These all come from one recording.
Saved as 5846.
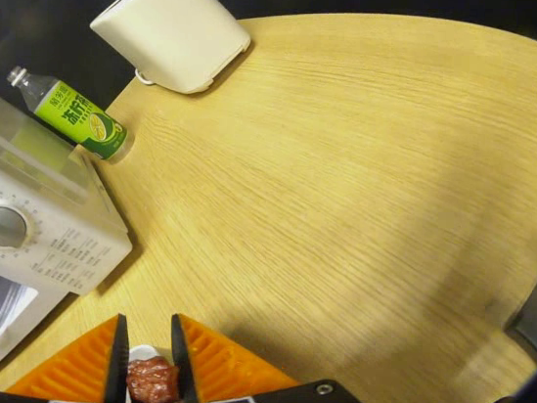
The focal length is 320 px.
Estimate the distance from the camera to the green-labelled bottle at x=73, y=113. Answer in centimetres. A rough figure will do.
~32 centimetres.
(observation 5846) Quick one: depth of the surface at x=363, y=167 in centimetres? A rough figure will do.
~21 centimetres.
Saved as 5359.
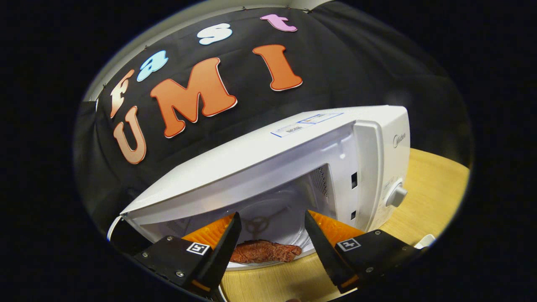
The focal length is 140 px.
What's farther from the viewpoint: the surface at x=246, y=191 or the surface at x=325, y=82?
The surface at x=325, y=82.
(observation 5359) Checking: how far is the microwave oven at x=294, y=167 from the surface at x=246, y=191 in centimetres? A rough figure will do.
~5 centimetres.
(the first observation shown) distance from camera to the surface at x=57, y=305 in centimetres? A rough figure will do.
~29 centimetres.
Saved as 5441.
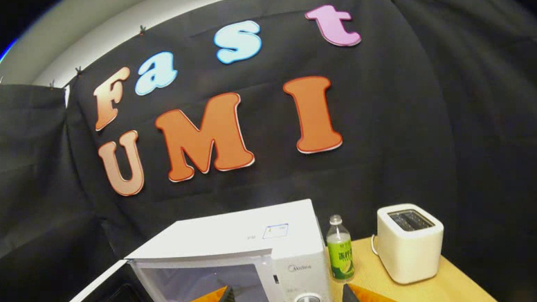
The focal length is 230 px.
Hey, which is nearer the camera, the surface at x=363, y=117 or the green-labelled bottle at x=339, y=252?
The green-labelled bottle at x=339, y=252.
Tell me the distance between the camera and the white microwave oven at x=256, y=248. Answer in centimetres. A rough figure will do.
~34 centimetres.
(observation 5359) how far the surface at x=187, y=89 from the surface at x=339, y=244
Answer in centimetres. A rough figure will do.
~69 centimetres.
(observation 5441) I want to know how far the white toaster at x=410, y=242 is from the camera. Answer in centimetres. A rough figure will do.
~38 centimetres.
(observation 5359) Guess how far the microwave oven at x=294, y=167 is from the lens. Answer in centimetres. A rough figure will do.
~12 centimetres.
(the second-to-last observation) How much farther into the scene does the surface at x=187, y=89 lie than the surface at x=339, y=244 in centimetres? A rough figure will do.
~38 centimetres.
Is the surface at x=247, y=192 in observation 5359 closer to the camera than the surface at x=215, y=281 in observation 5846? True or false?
True.
